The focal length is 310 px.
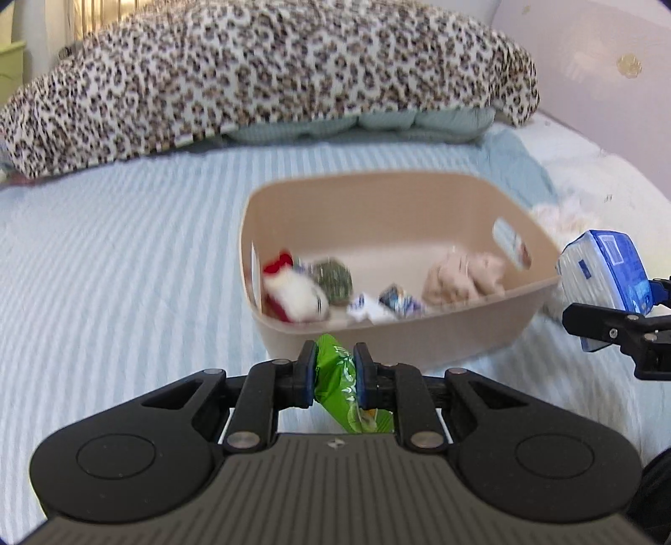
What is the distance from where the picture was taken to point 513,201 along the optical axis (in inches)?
12.72

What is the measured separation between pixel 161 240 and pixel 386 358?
0.348 meters

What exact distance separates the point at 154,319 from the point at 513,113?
3.069 feet

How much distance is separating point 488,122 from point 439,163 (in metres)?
0.282

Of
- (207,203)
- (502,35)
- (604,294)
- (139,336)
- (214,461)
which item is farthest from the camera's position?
(502,35)

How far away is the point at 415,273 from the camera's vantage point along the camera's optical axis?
39.4 cm

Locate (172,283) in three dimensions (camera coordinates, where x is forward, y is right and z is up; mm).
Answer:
(344, -198, -12)

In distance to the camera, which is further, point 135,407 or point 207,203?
point 207,203

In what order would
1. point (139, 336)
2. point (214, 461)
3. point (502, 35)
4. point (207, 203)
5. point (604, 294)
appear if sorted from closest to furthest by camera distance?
point (214, 461)
point (604, 294)
point (139, 336)
point (207, 203)
point (502, 35)

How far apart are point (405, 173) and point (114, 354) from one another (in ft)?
1.284

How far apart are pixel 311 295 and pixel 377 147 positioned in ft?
1.536

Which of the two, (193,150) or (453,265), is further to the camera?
(193,150)

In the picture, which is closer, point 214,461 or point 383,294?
point 214,461

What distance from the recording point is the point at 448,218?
40.5 cm

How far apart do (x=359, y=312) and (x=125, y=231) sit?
1.225 feet

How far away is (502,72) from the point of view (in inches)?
23.33

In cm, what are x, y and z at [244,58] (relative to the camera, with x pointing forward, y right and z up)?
(47.9, -17.7, 41.4)

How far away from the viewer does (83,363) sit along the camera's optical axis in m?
0.249

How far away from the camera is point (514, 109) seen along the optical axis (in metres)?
0.678

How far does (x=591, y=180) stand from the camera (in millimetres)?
531

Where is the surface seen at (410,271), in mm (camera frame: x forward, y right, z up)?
(395, 95, 3)

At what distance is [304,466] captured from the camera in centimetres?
5.3

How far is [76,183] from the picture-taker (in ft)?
1.632
